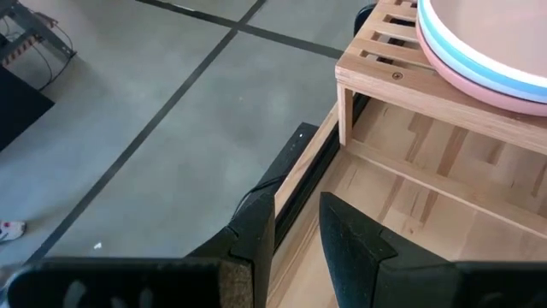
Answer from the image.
end effector line-up move for the pale pink plate seen at (521, 106): 6.3 in right, then 0.9 in up
approach-axis distance from the jaw tips to the pale pink plate seen at (521, 106): 3.7 in
